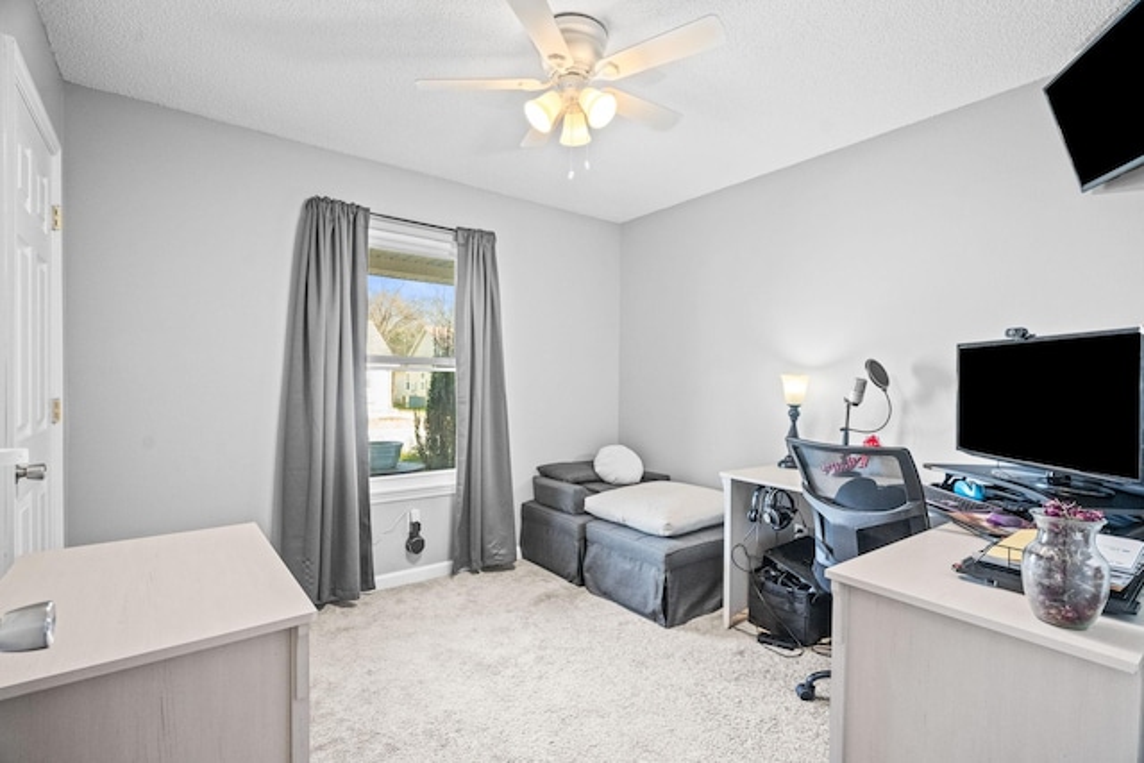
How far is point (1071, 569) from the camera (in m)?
1.096
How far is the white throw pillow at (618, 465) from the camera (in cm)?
386.5
